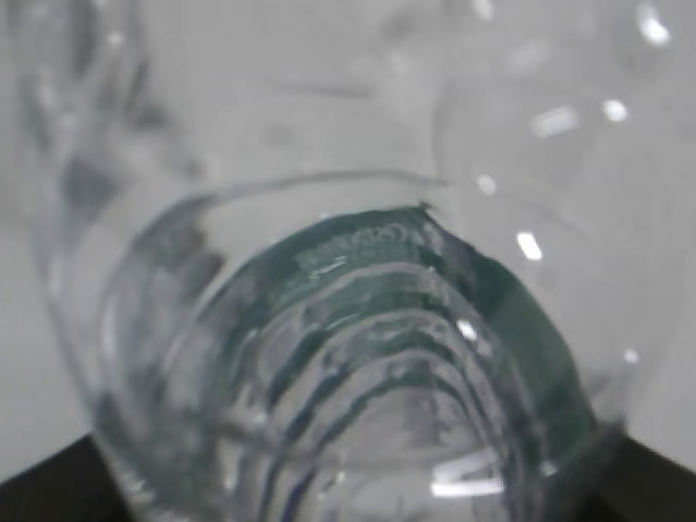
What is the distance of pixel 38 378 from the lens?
0.21m

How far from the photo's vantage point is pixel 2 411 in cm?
20.3

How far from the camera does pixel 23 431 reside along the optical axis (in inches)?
8.21

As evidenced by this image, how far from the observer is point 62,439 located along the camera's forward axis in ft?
0.73

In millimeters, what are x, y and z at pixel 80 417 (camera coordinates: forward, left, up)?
(228, 112, -65)

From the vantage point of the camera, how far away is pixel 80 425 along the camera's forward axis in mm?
228

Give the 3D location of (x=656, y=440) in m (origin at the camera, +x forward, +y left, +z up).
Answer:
(0.375, -0.212, -0.123)

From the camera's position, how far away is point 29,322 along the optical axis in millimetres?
212

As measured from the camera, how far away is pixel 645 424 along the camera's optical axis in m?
0.38

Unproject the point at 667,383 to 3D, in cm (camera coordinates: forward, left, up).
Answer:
(37.6, -22.1, -8.4)

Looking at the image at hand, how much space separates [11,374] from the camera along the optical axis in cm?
20.5

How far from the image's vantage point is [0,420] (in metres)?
0.20
